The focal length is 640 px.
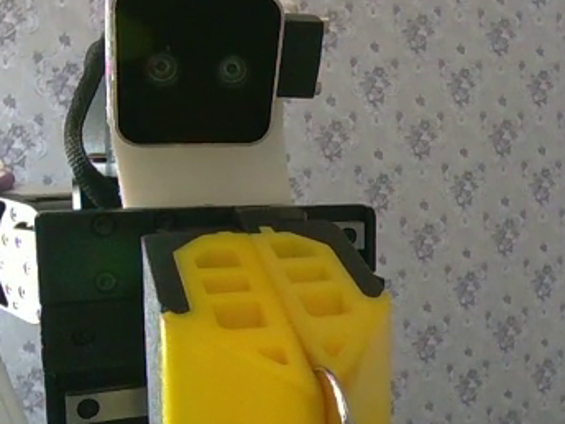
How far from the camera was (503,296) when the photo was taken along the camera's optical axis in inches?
32.37

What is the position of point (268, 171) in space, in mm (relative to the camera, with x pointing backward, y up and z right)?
(-193, 12, -4)

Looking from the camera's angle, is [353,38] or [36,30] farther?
[353,38]

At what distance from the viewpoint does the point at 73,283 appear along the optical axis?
0.566ft

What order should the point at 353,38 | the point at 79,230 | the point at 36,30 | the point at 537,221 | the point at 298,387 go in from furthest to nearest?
the point at 537,221 → the point at 353,38 → the point at 36,30 → the point at 79,230 → the point at 298,387

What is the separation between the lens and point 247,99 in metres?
0.183

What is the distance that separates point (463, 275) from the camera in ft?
2.653

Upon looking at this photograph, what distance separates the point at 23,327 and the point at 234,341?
642mm

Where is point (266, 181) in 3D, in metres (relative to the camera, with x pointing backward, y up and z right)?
(-0.194, 0.009, -0.004)

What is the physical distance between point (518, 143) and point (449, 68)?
0.137 m

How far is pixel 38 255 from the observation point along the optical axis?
0.550ft

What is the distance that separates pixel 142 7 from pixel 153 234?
5.6cm

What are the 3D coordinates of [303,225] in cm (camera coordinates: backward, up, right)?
(-17.4, -0.4, 0.6)

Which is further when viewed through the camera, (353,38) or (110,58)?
(353,38)

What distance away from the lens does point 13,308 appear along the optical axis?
1.046ft

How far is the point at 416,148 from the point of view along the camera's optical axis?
790 mm

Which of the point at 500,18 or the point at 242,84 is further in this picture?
the point at 500,18

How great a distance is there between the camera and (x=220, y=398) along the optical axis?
0.387 ft

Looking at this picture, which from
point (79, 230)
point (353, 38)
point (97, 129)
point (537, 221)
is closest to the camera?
point (79, 230)

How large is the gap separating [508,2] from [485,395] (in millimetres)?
513

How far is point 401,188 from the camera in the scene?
2.583ft

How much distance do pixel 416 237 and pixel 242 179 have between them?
629mm

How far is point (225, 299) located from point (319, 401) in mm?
34
